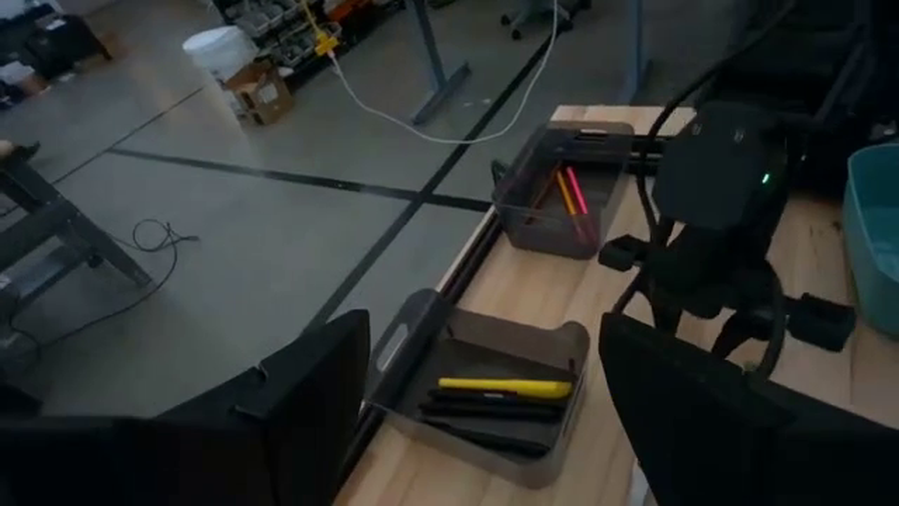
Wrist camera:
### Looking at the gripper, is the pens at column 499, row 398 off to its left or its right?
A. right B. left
A. right

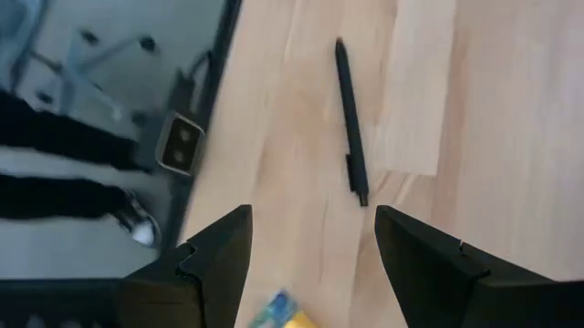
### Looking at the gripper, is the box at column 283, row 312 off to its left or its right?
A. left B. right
A. left

